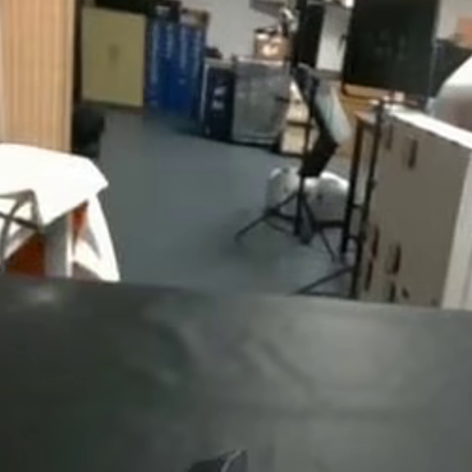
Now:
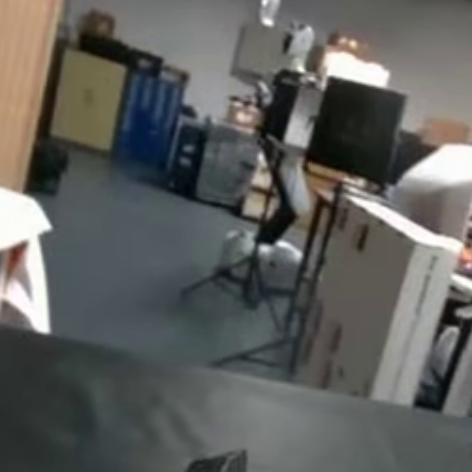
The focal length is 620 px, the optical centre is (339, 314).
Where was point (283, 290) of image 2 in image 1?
[333, 222]
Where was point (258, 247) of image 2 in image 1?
[303, 181]
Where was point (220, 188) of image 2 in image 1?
[257, 128]
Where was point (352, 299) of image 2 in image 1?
[410, 219]
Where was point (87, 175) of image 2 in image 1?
[125, 134]
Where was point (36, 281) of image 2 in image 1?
[101, 238]
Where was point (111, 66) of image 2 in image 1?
[130, 18]
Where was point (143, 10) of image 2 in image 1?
out of view
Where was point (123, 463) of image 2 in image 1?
[228, 393]
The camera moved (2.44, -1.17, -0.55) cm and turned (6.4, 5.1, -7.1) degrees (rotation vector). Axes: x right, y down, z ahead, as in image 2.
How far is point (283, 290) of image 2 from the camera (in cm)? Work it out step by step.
Same point in image 1: (333, 222)
Lens distortion: small
With the camera's turn undone = (333, 222) rotated by (-6.4, -5.1, 7.1) degrees = (285, 288)
Parallax in x = 285 - 283 = 2 px, too small to triangulate
Depth by eye ≈ 382.5 cm
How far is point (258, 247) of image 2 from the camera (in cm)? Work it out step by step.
Same point in image 1: (303, 181)
Lens distortion: small
With the camera's turn undone = (303, 181) rotated by (-6.4, -5.1, 7.1) degrees = (261, 244)
Parallax in x = 261 - 258 = 3 px, too small to triangulate
Depth by eye ≈ 371.1 cm
